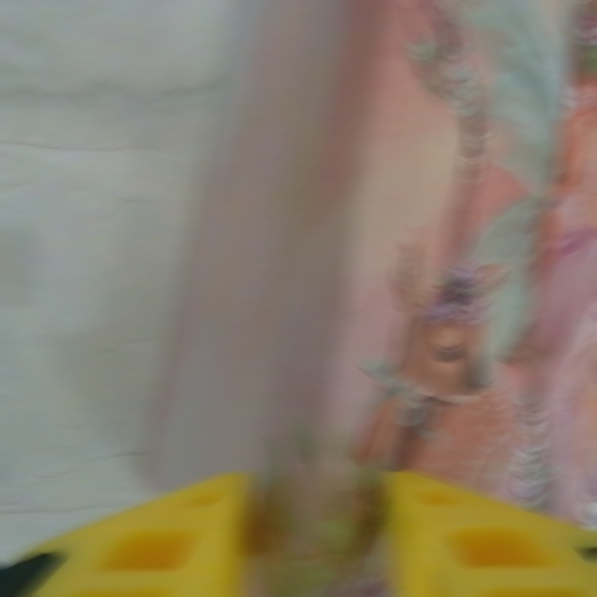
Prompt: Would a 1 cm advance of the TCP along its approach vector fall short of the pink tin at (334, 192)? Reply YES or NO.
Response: YES

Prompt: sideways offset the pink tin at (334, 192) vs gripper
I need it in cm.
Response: 0.3 cm right

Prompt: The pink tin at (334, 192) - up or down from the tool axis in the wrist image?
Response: up

